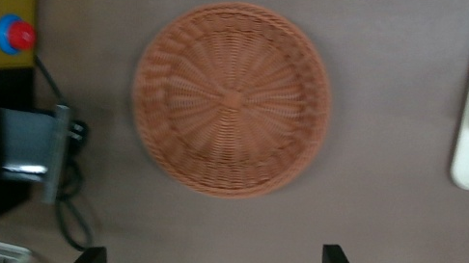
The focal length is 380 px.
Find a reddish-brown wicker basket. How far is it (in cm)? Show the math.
Position in the image: (233, 97)
Opposite edges: (133, 100), (329, 100)
Size in the image = 329 - 133 = 196 px
Real size ~ 28.9 cm
Depth = focal length * real size / size in the image = 380 * 28.9 / 196 = 56.0 cm
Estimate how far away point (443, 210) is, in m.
0.619
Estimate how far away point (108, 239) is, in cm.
64.9
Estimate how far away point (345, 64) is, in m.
0.593
